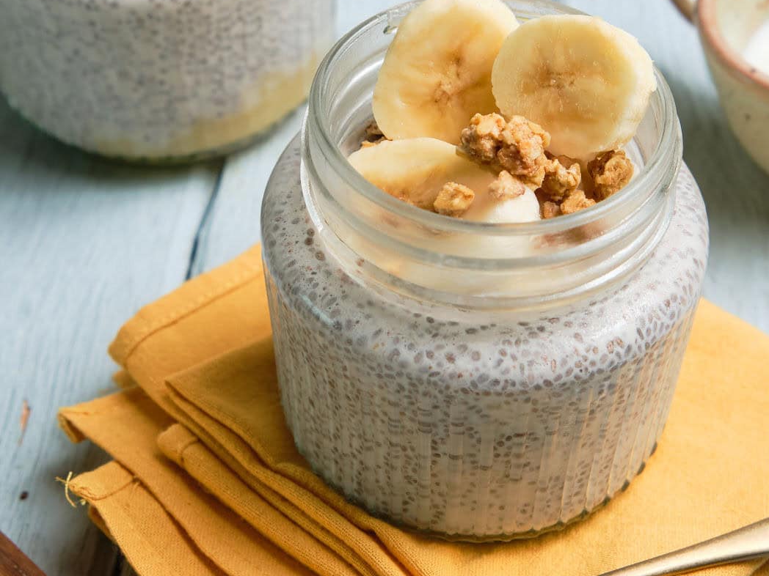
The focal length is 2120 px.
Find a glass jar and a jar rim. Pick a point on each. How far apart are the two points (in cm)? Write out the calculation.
Glass jar: at (472, 325), depth ≈ 38.8 cm
Jar rim: at (439, 223), depth ≈ 37.5 cm
Difference across the image ≈ 2.0 cm
Depth difference = 38.8 - 37.5 = 1.3 cm
Total distance = √(difference across the image² + depth difference²) = √(2.0² + 1.3²) = 2.4 cm
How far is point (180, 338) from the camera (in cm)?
46.0
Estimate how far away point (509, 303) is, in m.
0.386
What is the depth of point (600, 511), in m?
0.430
